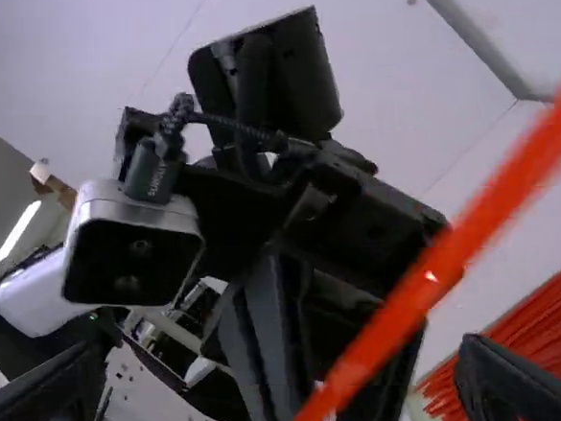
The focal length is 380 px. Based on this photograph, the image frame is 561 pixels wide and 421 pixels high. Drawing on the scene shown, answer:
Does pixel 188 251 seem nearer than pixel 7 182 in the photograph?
Yes

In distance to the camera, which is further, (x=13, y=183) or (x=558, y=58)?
(x=13, y=183)

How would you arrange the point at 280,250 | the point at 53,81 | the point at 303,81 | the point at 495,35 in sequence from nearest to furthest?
1. the point at 280,250
2. the point at 303,81
3. the point at 495,35
4. the point at 53,81

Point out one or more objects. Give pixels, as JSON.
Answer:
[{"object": "strap", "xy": [432, 275]}]

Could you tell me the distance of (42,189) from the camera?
9.086ft

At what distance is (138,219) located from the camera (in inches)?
4.79

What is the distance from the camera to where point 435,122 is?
785mm

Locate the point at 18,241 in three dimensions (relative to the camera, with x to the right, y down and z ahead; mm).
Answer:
(-3119, 367, 4418)

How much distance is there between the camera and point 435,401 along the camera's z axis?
1.549ft

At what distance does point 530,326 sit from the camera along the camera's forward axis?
0.433 m

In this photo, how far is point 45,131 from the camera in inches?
31.22

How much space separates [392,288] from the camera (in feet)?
0.459

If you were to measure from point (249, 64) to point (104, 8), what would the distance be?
69.9cm

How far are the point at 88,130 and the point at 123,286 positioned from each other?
769 millimetres

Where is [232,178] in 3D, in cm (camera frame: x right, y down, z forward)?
(-1.8, -1.2, 14.5)

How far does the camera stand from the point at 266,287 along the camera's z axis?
12.2cm

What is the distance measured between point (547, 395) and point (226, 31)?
0.777m

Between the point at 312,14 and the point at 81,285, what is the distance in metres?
0.154
